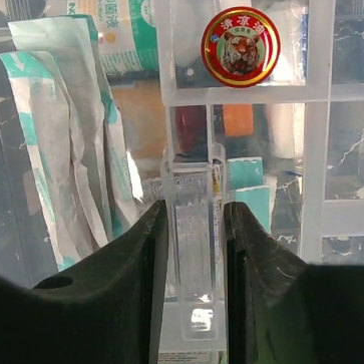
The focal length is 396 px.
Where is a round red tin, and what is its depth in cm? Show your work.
Location: (241, 46)
Edges: (240, 6), (240, 87)
Apparent span = 87 − 6 = 81 px
Real span ≈ 2.5 cm
Depth = focal length × real span / apparent span = 396 × 2.5 / 81 = 12.2 cm
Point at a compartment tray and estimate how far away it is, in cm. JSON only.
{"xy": [320, 95], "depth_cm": 13.0}
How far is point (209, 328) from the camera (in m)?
0.154
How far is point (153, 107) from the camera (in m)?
0.209
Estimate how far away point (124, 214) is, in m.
0.148
